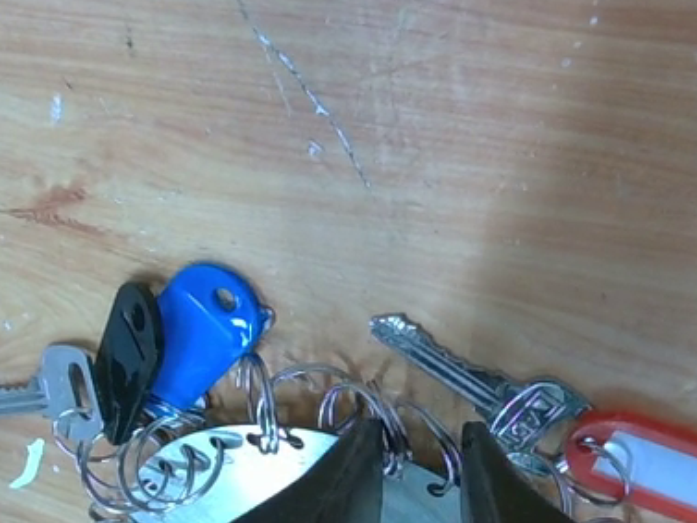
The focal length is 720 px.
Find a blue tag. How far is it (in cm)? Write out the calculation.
Position in the image: (211, 313)
Edge pixels: (157, 299), (228, 367)
Apparent span = sqrt((228 - 157)^2 + (367 - 299)^2) = 98 px
Physical span: about 2.1 cm
Distance from the camera = focal length * physical span / apparent span = 720 * 2.1 / 98 = 15.4 cm
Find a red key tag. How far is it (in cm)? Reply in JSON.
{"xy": [688, 477], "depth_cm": 14.8}
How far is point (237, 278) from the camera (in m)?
0.152
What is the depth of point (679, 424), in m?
0.145
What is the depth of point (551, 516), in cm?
9.5
